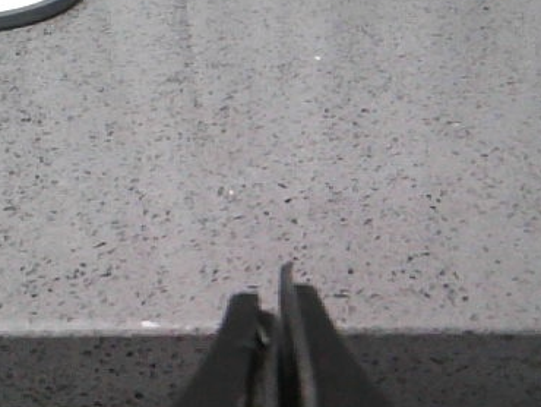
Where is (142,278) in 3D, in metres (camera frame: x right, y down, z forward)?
(-0.038, 0.022, 0.214)

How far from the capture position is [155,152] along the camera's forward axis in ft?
0.877

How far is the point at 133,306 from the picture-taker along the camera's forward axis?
20.5cm

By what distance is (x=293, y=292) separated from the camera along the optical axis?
11.5cm

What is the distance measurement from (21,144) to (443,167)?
6.22 inches

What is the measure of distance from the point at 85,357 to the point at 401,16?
0.241 metres

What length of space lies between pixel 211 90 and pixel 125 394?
0.142 m

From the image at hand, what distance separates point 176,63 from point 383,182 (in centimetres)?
12.7

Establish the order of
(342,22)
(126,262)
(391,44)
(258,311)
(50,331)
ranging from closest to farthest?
(258,311) < (50,331) < (126,262) < (391,44) < (342,22)

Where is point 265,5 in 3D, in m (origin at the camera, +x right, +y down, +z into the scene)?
(-0.003, -0.106, 0.380)

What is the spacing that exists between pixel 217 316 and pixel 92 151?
0.100 m

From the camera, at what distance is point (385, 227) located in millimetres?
229

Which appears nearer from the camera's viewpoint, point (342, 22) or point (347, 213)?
point (347, 213)

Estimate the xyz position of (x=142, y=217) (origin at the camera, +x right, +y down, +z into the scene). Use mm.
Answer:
(-42, 4, 236)

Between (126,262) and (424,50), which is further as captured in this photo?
(424,50)

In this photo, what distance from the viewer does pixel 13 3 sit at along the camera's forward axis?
0.374 meters

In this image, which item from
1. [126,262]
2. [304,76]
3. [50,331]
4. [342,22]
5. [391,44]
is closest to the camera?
[50,331]

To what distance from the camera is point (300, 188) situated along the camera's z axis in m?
0.247

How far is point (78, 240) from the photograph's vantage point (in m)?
0.228

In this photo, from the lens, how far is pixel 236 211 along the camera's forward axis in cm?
23.8

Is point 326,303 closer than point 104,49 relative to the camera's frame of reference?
Yes

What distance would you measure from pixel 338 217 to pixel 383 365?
51mm

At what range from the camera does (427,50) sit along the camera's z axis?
1.083 feet
